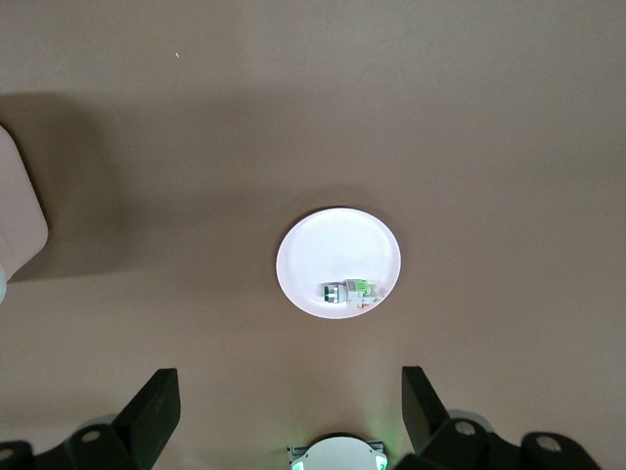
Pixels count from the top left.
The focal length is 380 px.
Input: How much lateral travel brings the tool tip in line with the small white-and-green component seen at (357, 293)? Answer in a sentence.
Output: The left/right gap between the gripper fingers and the small white-and-green component seen at (357, 293) measures 79 millimetres to the right.
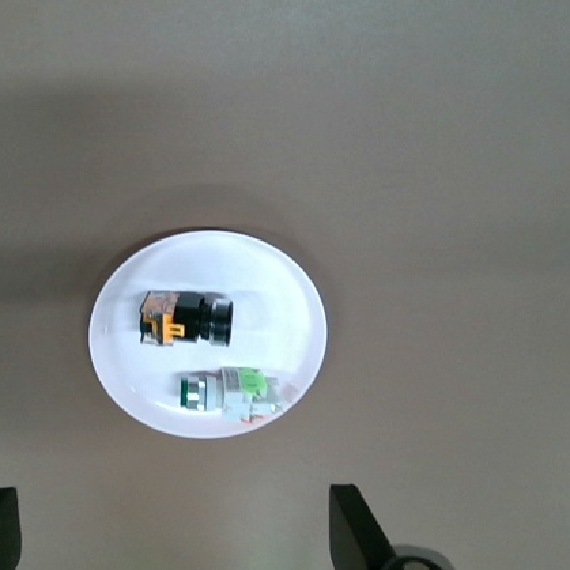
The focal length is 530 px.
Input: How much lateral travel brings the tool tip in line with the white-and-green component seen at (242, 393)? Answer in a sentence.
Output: The left/right gap between the gripper fingers and the white-and-green component seen at (242, 393) measures 40 millimetres to the right.
